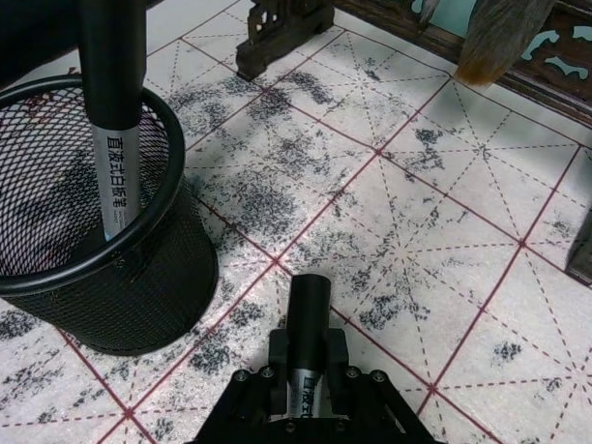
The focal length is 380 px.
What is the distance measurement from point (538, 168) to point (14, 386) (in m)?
0.310

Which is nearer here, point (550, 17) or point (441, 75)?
point (550, 17)

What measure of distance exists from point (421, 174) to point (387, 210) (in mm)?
36

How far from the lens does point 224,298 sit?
0.195 meters

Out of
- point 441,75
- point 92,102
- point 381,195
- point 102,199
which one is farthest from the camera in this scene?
point 441,75

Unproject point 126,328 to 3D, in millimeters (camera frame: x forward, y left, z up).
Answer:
(150, 68, -42)

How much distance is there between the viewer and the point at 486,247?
212mm

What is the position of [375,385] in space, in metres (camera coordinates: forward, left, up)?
(0.140, -0.029, -0.060)

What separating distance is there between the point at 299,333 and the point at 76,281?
0.088 metres

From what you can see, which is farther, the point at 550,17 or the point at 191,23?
the point at 191,23

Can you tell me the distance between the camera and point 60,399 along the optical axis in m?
0.169

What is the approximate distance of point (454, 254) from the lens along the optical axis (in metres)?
0.209

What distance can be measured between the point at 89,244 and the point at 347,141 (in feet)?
0.549

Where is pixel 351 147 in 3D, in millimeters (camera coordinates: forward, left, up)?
(247, -36, 48)

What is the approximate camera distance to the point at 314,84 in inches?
10.92

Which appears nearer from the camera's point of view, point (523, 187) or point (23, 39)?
point (523, 187)

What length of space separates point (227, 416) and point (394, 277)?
11.4cm

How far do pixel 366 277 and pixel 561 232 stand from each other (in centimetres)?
11.7

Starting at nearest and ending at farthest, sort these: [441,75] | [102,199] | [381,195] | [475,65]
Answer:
[102,199] → [475,65] → [381,195] → [441,75]

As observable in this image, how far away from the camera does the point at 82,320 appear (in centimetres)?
13.5

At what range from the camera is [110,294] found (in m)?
0.125

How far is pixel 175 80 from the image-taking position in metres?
0.279

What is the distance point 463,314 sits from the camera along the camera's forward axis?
0.192 metres
